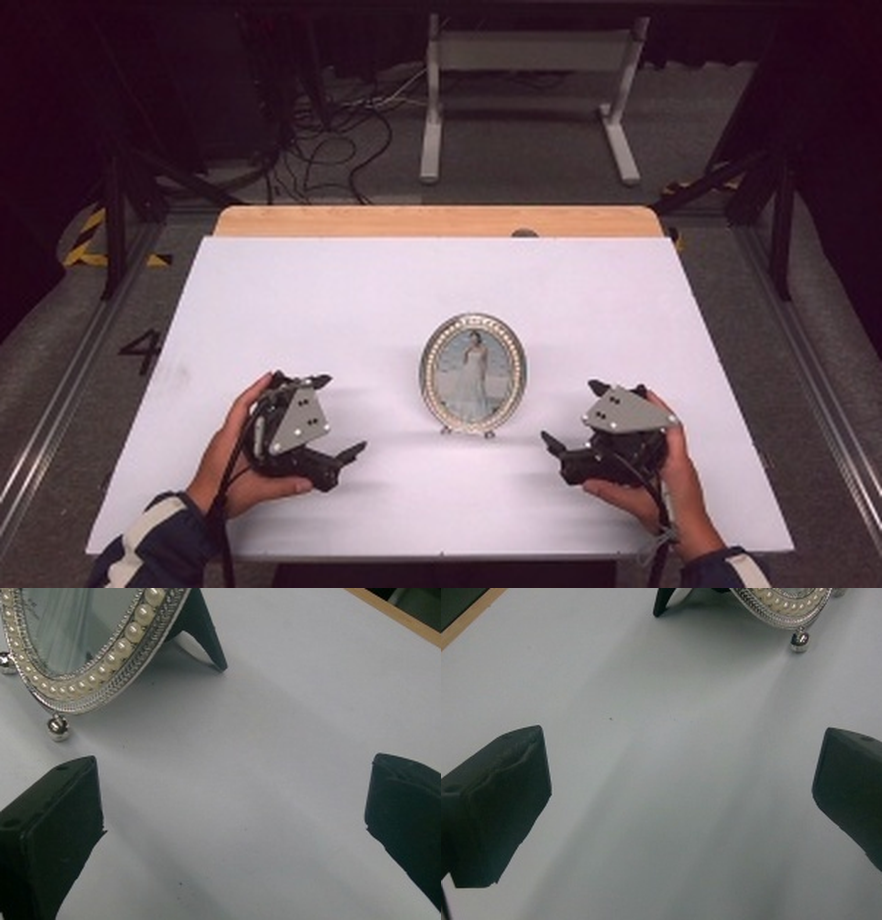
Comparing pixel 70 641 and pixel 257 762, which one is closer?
pixel 70 641

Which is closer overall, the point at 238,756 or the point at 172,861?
the point at 172,861

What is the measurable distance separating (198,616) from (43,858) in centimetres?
15.4

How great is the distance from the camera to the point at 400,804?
0.081 meters

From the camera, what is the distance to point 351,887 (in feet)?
0.523

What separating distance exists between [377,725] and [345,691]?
3.6cm

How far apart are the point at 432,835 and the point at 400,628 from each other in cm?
36.2

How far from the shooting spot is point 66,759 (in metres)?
0.152

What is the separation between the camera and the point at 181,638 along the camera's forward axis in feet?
0.762

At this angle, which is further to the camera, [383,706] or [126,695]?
[383,706]

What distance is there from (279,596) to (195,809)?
0.251 m

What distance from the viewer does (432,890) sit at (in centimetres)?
7.4

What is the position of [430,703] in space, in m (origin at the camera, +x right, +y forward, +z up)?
(0.182, 0.284, 0.044)

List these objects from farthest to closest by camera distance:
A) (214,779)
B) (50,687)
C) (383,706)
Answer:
(383,706), (214,779), (50,687)

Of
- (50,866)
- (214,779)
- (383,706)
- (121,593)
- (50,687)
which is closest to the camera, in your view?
(50,866)

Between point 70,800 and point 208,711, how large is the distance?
0.438ft

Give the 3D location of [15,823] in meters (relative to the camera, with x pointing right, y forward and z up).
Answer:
(-0.039, 0.059, -0.013)

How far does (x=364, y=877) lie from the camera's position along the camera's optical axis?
0.165 m

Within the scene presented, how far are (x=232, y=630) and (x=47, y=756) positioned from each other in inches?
6.82

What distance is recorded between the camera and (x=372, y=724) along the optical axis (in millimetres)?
242

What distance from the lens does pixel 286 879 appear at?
151 millimetres

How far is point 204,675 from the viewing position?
216 millimetres

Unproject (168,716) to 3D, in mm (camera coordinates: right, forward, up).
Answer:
(-30, 187, 22)
